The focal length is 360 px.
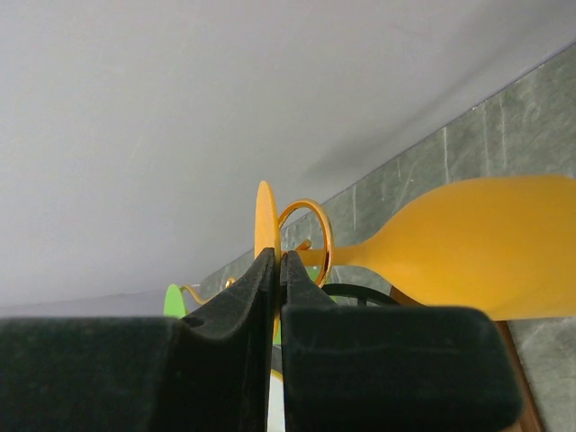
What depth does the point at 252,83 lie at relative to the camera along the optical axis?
280mm

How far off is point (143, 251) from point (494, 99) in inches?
22.42

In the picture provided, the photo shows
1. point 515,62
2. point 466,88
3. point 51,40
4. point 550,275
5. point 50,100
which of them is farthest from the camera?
point 466,88

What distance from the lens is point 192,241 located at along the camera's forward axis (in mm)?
629

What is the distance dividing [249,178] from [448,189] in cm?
29.6

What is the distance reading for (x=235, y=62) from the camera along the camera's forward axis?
255mm

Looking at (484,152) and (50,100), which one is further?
(484,152)

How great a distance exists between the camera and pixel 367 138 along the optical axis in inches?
15.79

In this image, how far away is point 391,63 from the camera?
291 millimetres

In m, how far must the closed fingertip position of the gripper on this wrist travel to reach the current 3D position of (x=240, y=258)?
0.647

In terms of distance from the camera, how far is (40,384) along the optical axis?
0.029 meters

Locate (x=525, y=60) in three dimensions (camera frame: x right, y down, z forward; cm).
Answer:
(20.9, -13.9, 31.7)

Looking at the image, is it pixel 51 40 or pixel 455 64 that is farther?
pixel 455 64

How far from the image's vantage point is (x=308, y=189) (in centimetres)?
50.6

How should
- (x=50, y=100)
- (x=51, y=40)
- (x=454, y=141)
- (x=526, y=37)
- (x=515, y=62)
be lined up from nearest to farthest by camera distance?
(x=51, y=40)
(x=50, y=100)
(x=526, y=37)
(x=515, y=62)
(x=454, y=141)

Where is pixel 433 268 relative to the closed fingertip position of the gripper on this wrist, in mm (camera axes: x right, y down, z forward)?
(68, 9, 15)

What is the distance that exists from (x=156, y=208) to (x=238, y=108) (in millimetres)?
228

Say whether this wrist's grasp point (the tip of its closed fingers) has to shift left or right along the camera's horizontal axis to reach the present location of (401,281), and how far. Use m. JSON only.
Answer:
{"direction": "right", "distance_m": 0.056}

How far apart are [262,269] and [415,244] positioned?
87mm

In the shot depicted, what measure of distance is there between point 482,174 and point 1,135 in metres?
0.430

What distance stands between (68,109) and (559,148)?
15.92 inches

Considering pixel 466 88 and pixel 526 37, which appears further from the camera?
pixel 466 88

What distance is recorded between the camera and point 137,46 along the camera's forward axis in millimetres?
223

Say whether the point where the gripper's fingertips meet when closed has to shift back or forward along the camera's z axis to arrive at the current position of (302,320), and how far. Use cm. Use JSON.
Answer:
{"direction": "back", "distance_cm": 11.0}

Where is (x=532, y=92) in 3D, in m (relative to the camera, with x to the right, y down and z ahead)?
(0.221, -0.113, 0.325)

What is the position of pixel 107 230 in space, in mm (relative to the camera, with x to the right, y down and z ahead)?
(-268, 25, 503)

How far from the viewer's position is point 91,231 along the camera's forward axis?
494 mm
